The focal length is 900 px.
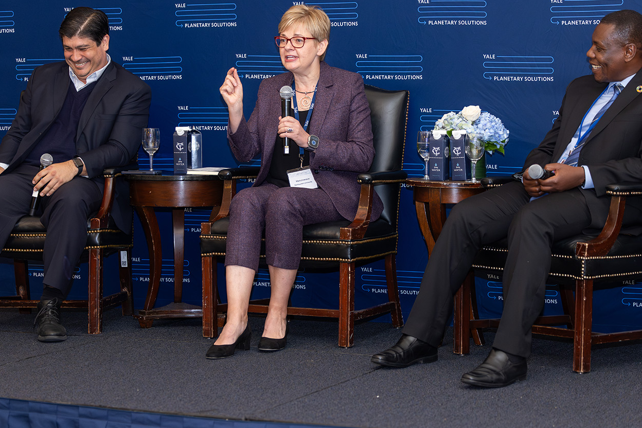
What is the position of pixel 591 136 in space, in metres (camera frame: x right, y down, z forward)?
(1.00, -0.29, 3.31)

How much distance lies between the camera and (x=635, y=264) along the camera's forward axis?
124 inches

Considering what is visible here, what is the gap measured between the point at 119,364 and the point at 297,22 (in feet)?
4.80

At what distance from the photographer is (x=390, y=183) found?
3.68 m

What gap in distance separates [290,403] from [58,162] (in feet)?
6.22

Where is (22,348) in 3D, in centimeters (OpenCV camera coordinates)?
(-117, 52, 356)

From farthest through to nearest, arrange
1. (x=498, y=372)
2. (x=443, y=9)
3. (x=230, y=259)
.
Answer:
1. (x=443, y=9)
2. (x=230, y=259)
3. (x=498, y=372)

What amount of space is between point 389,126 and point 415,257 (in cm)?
71

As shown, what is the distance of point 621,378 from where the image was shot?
118 inches

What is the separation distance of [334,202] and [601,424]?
4.73ft

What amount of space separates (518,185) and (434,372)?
81 cm

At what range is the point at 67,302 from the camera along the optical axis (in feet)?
13.7

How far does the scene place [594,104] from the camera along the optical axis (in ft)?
11.2

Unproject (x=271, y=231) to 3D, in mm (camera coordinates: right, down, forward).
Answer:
(-187, 65, 3410)

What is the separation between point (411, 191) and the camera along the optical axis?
4.23 meters

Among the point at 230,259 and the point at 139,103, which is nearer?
the point at 230,259

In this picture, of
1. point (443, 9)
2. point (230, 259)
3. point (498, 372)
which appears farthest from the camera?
point (443, 9)

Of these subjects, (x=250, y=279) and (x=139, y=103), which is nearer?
(x=250, y=279)

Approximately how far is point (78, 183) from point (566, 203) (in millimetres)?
2008

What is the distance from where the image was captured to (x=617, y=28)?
3267mm

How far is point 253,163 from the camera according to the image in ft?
14.5

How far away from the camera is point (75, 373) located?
3.08m

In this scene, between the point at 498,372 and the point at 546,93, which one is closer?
the point at 498,372
